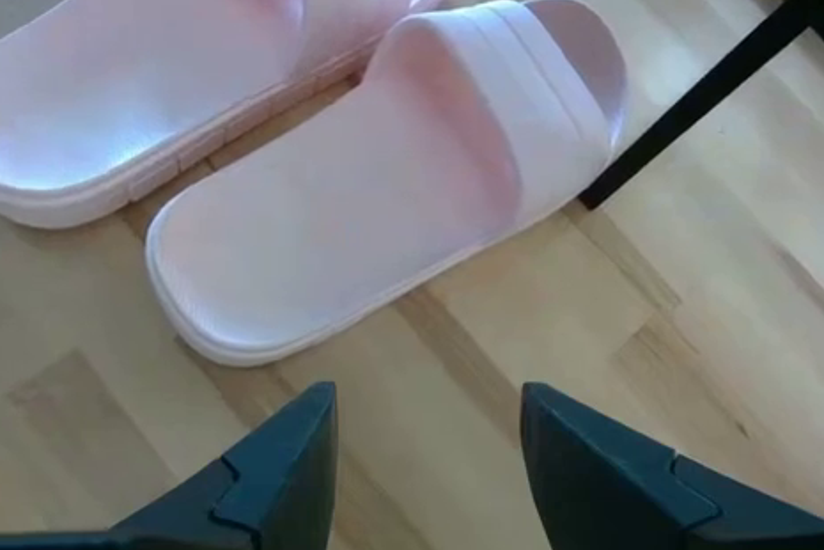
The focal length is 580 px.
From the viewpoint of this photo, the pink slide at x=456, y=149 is 25.1cm away.
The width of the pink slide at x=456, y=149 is 8.8cm.
